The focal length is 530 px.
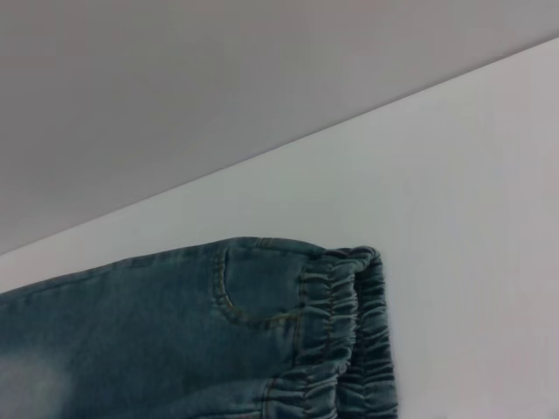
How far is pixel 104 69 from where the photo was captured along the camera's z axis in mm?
406

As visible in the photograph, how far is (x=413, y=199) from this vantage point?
0.392 m

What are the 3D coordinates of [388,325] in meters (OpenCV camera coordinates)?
(0.066, 0.073, 0.339)

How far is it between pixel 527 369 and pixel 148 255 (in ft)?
1.039

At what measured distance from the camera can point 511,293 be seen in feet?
1.046

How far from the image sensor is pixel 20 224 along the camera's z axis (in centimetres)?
55.4

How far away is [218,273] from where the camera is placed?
418mm

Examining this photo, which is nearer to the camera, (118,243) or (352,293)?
(352,293)

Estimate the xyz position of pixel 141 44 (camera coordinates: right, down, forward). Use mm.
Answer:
(-105, -122, 390)

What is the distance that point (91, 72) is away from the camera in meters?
0.407

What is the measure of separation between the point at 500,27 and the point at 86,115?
34.1 cm

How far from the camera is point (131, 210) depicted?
0.534m

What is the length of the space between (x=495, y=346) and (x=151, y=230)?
0.322 meters

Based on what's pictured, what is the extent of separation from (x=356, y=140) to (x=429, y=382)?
22.0cm

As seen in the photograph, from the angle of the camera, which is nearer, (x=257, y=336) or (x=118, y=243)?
(x=257, y=336)

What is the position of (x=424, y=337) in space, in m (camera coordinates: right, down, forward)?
(0.084, 0.078, 0.324)

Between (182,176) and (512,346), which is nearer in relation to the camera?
(512,346)

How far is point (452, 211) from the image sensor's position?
0.372m

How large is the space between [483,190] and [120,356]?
29.7cm

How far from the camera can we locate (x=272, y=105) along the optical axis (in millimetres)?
454

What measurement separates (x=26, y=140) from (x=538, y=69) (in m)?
0.430
